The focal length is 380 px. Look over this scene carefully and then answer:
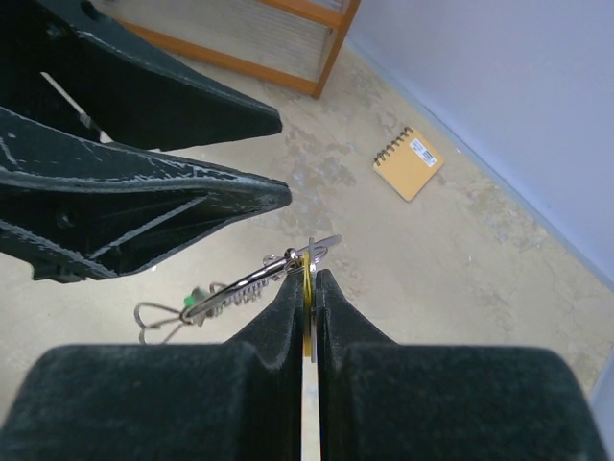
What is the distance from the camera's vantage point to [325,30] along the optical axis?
0.631m

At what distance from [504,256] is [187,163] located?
602 mm

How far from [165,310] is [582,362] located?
64.3 centimetres

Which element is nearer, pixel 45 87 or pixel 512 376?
pixel 512 376

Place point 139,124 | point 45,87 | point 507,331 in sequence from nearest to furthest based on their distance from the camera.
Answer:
point 45,87 < point 139,124 < point 507,331

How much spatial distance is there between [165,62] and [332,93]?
1.642ft

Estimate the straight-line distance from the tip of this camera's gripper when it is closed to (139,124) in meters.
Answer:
0.098

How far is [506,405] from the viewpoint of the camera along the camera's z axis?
0.031m

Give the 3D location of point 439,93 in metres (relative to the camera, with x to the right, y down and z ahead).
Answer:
(0.213, -0.239, 0.631)

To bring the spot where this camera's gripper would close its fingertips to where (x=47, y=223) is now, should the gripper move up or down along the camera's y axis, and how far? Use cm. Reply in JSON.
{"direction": "up", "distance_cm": 2.0}

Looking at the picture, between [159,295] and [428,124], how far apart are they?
1.639 feet

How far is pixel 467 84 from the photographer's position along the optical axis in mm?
584

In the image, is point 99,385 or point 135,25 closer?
point 99,385

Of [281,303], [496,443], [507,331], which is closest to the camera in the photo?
[496,443]

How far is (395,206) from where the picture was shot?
0.586 m

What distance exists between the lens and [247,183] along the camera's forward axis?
14.2 cm

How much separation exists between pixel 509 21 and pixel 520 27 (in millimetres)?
15

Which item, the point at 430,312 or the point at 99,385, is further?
the point at 430,312

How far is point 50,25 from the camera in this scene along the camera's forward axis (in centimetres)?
11.9

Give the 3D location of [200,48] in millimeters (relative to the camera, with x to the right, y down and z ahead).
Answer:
(-164, -273, 546)

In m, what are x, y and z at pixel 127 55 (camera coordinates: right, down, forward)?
(-0.066, -0.064, 0.131)

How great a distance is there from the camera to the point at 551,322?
1.981 feet

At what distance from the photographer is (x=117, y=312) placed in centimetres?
46.1

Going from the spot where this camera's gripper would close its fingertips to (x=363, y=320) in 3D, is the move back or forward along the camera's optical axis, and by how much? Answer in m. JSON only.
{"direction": "back", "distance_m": 0.056}

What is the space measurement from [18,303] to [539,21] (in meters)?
0.715

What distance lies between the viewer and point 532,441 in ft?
0.097

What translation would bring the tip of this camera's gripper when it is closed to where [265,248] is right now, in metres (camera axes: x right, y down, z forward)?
(-0.065, 0.002, 0.373)
